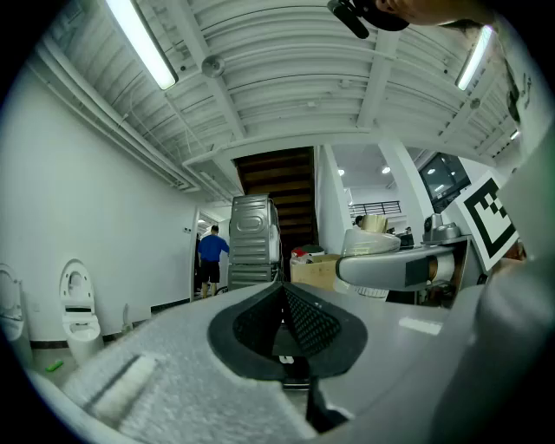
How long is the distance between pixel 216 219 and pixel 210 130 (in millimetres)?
2385

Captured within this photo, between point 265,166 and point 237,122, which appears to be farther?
point 265,166

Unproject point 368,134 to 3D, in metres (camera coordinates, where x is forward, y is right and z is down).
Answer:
(1.345, 1.164, -1.116)

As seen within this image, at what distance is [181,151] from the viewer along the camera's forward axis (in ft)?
5.493

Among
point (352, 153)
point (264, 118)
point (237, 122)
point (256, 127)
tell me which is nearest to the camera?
point (237, 122)

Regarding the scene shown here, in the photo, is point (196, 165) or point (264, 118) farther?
point (196, 165)

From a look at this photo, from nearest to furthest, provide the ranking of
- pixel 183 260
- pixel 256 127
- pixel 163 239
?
pixel 256 127 → pixel 163 239 → pixel 183 260

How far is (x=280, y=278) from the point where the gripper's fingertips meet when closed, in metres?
1.442

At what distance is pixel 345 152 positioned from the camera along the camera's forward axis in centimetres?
266.3

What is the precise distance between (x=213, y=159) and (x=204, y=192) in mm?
1319

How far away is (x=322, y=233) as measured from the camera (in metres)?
2.468

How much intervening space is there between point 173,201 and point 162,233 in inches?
24.74

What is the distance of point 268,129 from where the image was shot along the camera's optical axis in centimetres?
156.1

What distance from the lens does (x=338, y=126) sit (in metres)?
1.418

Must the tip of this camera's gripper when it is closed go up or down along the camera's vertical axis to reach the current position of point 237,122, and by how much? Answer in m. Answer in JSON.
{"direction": "up", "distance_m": 1.185}

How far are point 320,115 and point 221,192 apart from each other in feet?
7.500

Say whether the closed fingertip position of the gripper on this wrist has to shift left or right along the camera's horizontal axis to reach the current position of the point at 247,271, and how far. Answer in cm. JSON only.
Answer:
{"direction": "left", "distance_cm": 34.2}

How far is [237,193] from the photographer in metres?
2.927

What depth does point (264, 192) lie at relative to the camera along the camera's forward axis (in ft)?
7.332

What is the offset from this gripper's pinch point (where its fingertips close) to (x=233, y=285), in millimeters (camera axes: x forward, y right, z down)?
(1175, -499, 660)

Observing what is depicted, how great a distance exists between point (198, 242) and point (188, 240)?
28.1 cm

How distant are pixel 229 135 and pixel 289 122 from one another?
848mm

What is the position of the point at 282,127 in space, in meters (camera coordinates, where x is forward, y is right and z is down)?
(1.540, 0.041, -1.244)

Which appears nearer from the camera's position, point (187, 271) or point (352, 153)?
point (187, 271)

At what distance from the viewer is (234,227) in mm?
1463

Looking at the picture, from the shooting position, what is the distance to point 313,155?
72.25 inches

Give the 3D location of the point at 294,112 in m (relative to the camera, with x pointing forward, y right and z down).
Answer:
(1.339, 0.186, -1.322)
